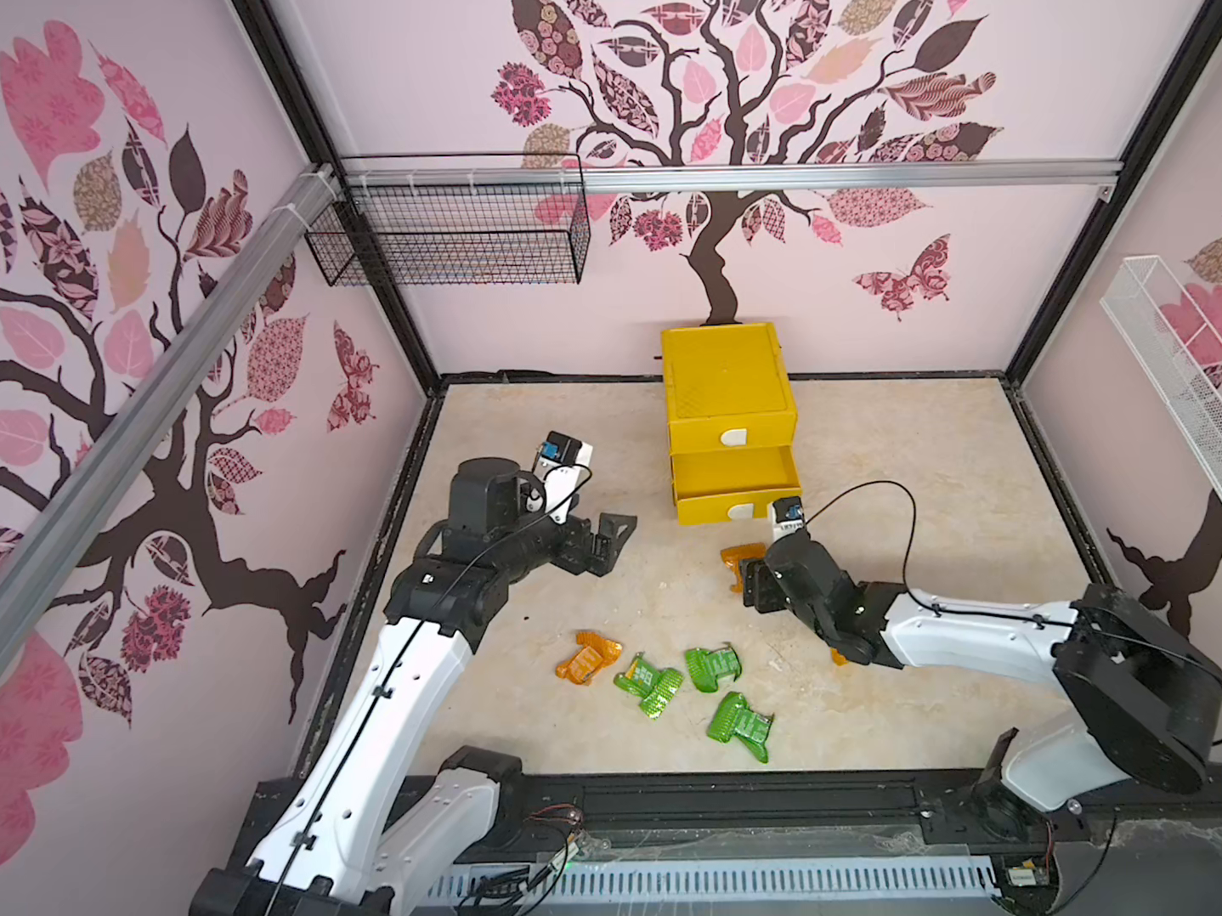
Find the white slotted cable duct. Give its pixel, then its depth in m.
(552, 879), 0.709 m
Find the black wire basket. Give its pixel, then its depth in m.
(388, 221), 1.070 m
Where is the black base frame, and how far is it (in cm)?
(1161, 842), 73.2 cm
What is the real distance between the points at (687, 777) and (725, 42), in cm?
98.0
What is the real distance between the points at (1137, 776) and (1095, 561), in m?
0.652
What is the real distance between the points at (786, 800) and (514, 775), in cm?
33.9
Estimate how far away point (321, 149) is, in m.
0.880
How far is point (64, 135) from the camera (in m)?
0.548
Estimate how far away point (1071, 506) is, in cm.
109.8
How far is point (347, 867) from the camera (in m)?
0.390
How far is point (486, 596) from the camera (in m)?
0.529
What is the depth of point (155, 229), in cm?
64.1
